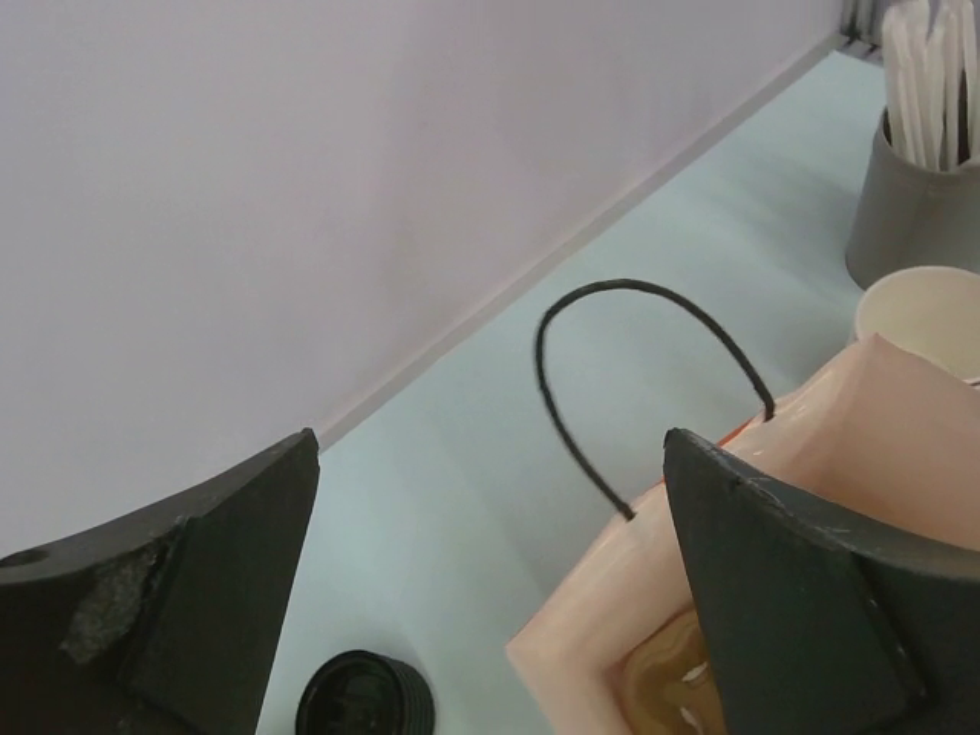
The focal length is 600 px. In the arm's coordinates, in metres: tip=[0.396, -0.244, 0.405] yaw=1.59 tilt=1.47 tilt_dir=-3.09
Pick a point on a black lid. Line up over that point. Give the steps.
Black lid: pixel (362, 692)
Going straight down, the gripper lands at: (610, 593)
Offset right in the image ≈ -0.225 m
Offset up in the image ≈ -0.023 m
Image right, in the arm's axes = (cos(yaw), sin(yaw)) = (cos(1.59), sin(1.59)) = (-0.019, 1.000)
Image up, in the arm's axes = (-sin(yaw), cos(yaw)) = (-1.000, -0.019)
Move = offset right × image right + offset up × image up = -0.225 × (-0.019, 1.000) + (-0.023) × (-1.000, -0.019) = (0.027, -0.225) m
New position = tip + move = (0.396, -0.244) + (0.027, -0.225) = (0.423, -0.469) m
Length of the move = √(0.027² + (-0.225)²) = 0.227 m
Lined up before moving (within 0.02 m)? 0.227 ≥ 0.02, so no
